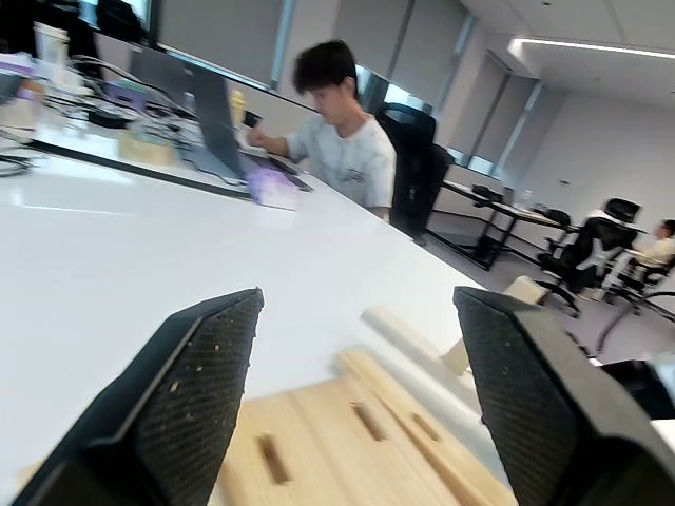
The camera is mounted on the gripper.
[INFO] which farther the point at (341,162) or the point at (174,322): point at (341,162)
[INFO] the point at (561,458) depth estimate (cm): 5.2
[INFO] further back: the point at (334,199) or the point at (537,378): point at (334,199)
[INFO] camera-to-point at (418,468) distance (cm): 24.4
[INFO] the point at (255,303) depth from viewpoint (cm): 9.3
